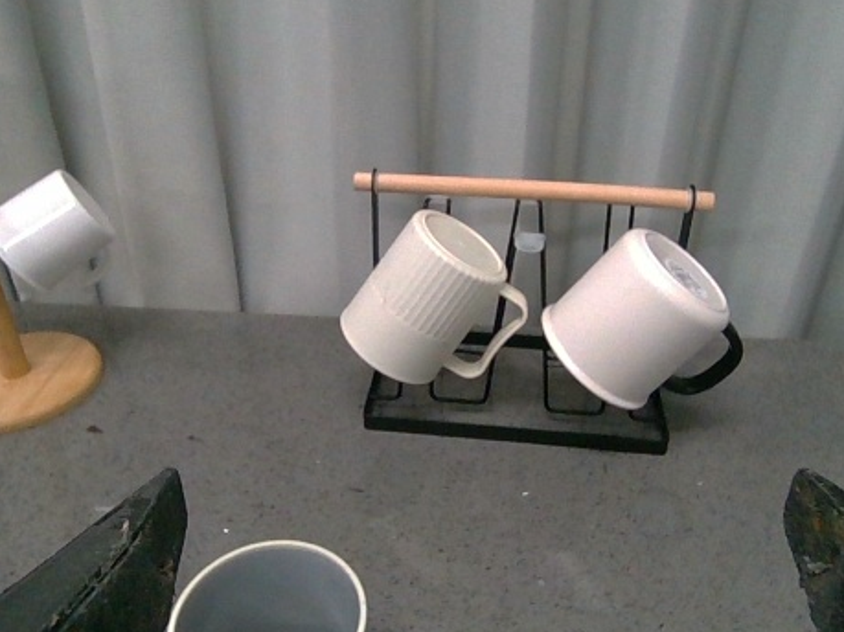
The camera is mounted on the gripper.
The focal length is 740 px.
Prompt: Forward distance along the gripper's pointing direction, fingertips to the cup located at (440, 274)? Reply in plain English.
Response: Ignoring sideways offset, the cup located at (440, 274) is ahead of the fingertips along the gripper's axis by 13.5 inches.

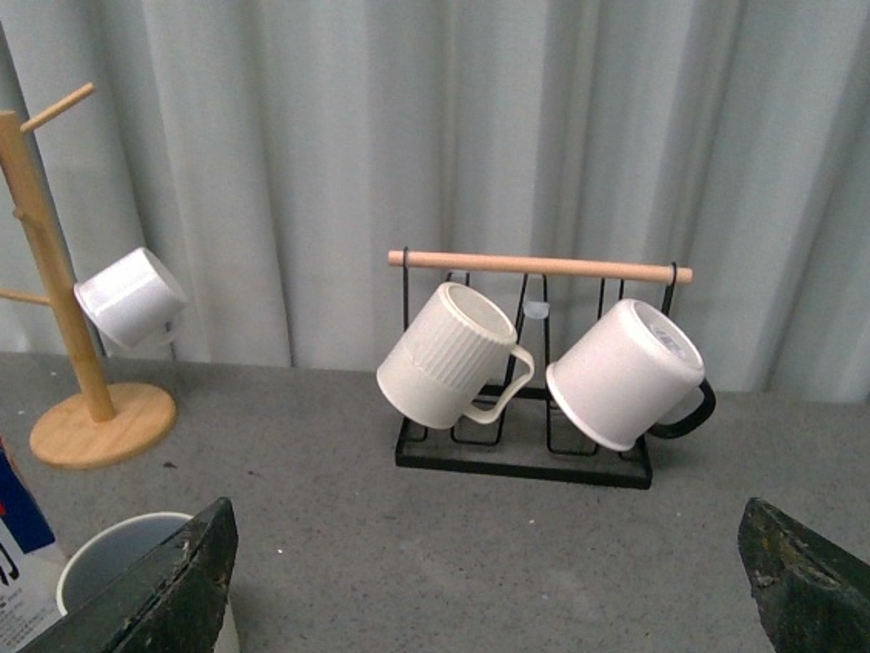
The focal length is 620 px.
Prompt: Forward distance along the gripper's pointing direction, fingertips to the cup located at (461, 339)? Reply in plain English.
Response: Ignoring sideways offset, the cup located at (461, 339) is ahead of the fingertips along the gripper's axis by 13.3 inches.

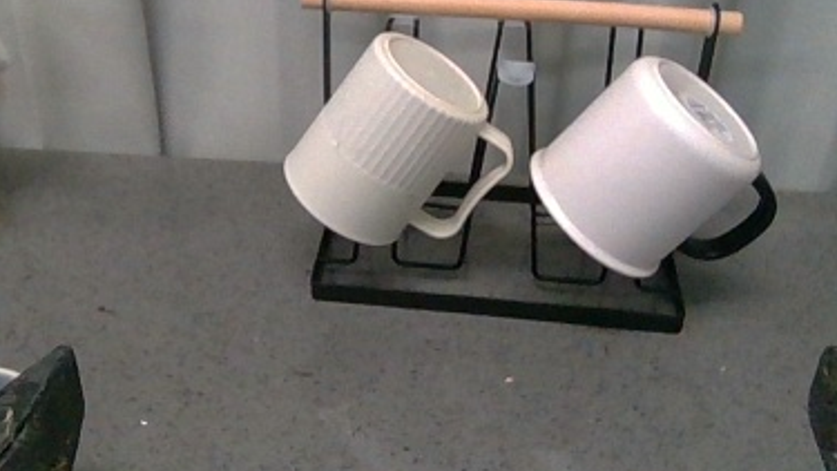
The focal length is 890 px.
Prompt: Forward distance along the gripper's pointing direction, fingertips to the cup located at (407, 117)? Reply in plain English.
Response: Ignoring sideways offset, the cup located at (407, 117) is ahead of the fingertips along the gripper's axis by 13.3 inches.

